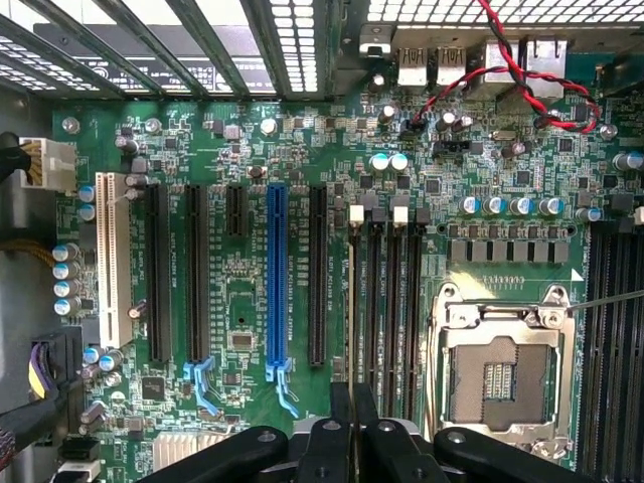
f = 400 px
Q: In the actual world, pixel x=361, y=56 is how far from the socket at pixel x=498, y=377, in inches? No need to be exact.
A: 7 in.
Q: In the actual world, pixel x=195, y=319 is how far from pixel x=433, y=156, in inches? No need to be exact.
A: 6 in.
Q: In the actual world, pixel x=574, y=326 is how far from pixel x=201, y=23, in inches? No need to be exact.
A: 9 in.
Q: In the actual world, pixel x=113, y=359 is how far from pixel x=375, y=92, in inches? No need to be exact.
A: 8 in.
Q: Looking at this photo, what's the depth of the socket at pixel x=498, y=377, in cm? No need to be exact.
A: 21 cm.
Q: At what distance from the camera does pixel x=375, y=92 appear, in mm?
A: 199 mm.
